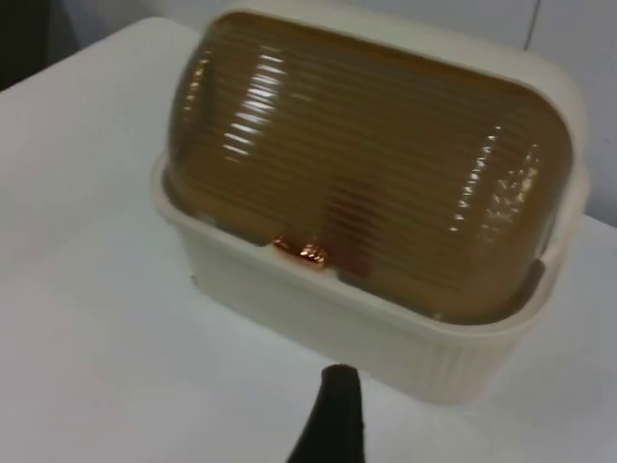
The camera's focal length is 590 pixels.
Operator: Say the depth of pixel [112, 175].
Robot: 29.0 in
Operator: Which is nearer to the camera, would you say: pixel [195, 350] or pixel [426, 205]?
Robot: pixel [426, 205]
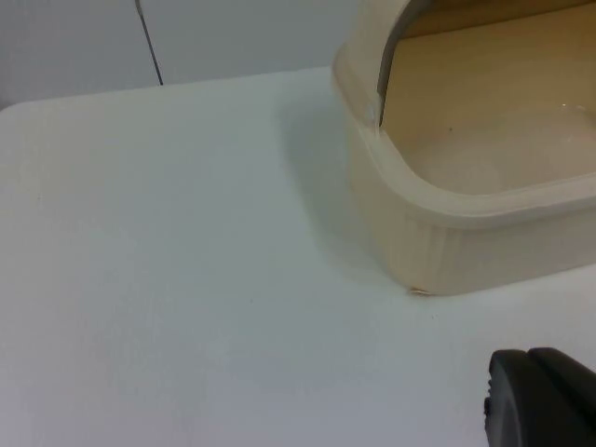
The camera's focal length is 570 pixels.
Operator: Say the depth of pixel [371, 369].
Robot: 18.6 in
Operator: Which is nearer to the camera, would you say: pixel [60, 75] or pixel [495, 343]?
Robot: pixel [495, 343]
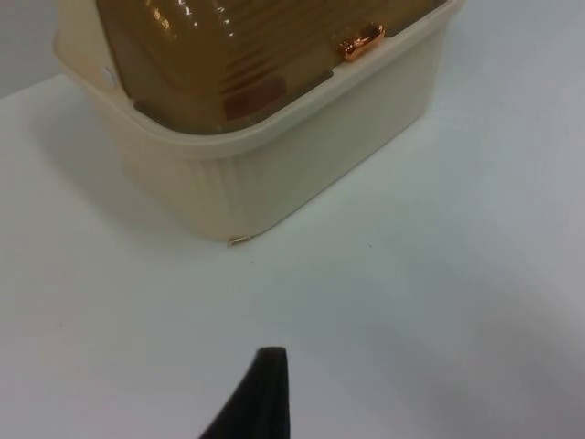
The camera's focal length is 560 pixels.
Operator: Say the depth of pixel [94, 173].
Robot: 22.4 in
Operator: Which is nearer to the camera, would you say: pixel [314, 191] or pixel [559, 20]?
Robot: pixel [314, 191]
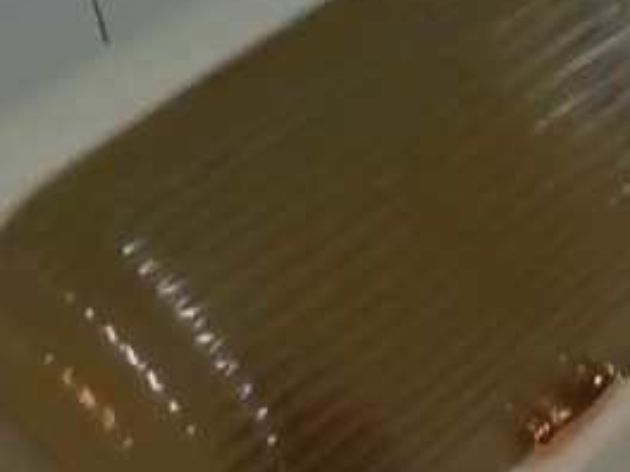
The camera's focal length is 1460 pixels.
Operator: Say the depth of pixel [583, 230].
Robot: 19.9 in
